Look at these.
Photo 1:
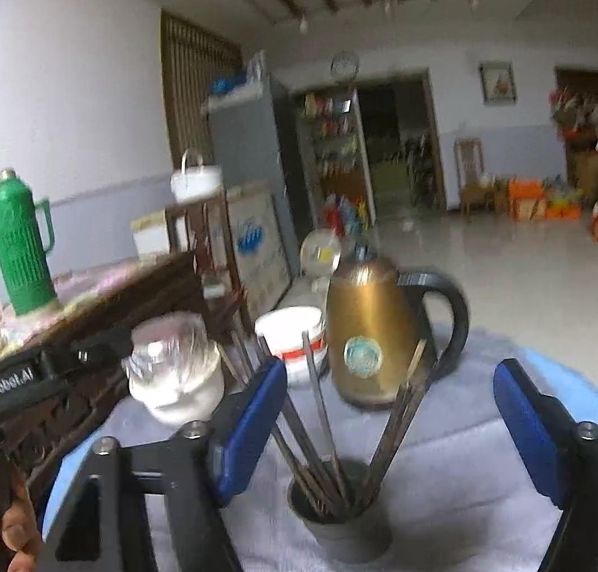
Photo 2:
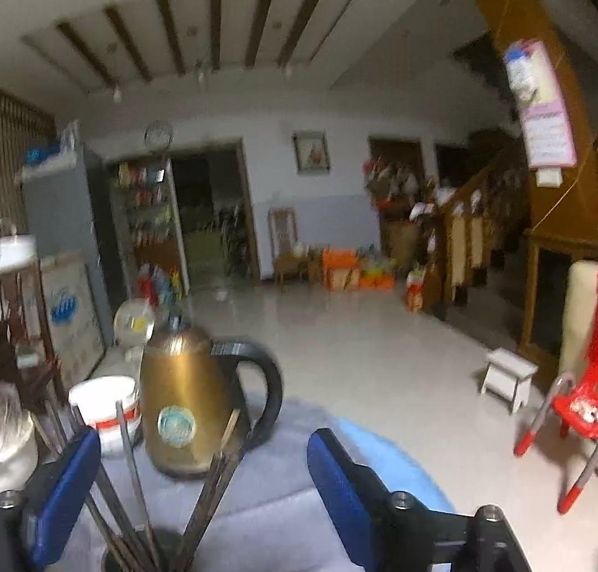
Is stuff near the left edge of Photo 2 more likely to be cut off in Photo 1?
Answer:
no
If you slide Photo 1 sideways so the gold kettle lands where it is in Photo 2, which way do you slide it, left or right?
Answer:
left
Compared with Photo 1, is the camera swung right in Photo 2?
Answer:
yes
